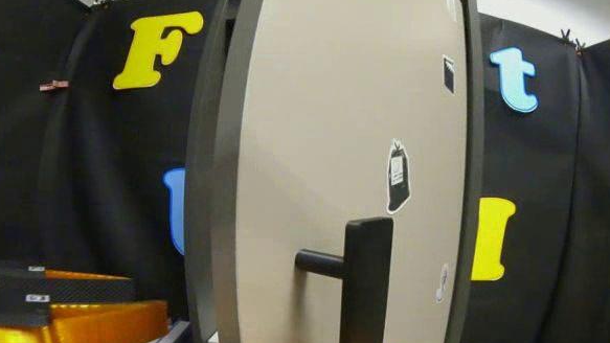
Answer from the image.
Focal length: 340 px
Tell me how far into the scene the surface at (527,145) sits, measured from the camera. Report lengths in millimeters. ~891 millimeters.
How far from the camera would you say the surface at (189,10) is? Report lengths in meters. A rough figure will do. ~0.92 meters.
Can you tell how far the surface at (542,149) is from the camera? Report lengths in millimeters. ~885 millimeters.
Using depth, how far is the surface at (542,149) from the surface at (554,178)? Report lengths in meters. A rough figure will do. ~0.12 meters.
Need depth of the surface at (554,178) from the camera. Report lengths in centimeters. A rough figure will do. ~87 centimeters.
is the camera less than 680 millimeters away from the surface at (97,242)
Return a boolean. False
